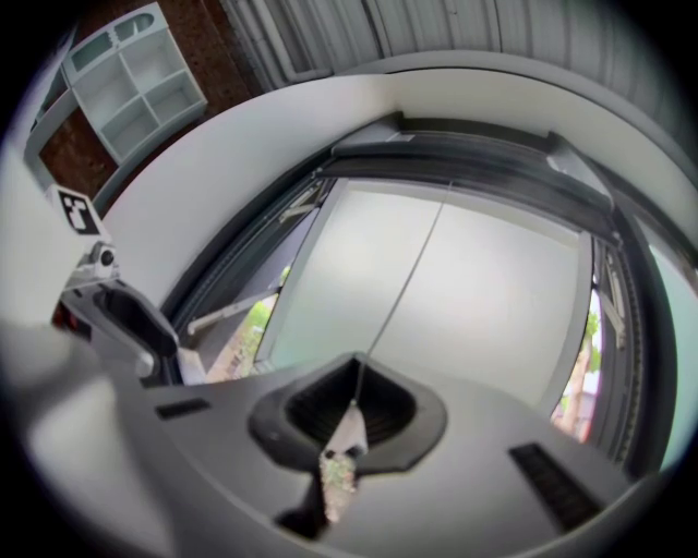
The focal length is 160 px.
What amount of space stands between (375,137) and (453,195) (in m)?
0.56

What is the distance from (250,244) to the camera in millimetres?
384

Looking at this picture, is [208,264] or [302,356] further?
[302,356]

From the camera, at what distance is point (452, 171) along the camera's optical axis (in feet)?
1.09

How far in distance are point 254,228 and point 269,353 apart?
0.44 metres

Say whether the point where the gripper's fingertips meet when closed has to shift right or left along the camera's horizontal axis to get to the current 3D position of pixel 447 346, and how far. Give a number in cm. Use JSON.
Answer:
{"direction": "right", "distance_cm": 22.0}

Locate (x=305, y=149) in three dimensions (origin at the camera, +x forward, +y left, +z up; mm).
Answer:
(481, 161, 435)

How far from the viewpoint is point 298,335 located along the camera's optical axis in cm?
50.2

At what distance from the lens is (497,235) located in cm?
32.1

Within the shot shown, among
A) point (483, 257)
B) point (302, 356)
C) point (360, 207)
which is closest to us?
point (483, 257)

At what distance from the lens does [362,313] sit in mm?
427

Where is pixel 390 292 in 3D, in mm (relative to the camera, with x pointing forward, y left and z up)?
(409, -99, -46)

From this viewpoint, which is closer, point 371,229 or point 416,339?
point 416,339

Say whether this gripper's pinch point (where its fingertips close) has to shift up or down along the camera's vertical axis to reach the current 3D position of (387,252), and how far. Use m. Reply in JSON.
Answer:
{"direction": "up", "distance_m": 0.114}

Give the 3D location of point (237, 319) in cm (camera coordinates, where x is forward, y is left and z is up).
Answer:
(49.7, 40.3, -16.0)

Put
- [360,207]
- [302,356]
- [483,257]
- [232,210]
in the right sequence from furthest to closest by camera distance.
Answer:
[360,207], [302,356], [232,210], [483,257]

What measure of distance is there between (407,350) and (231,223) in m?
0.55

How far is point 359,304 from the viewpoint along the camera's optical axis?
1.435ft

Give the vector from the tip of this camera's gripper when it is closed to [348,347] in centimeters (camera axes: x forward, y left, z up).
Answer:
(31.0, 0.3, -14.2)

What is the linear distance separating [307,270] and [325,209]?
22.3 cm

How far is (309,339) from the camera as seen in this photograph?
0.48 metres

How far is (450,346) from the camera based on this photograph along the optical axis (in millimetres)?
316

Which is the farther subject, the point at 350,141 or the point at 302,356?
the point at 350,141

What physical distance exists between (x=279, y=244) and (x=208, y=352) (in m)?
0.45

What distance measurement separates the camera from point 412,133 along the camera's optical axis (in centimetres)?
81.4

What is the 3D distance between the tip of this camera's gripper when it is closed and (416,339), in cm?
30.7

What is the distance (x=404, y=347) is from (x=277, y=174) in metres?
0.61
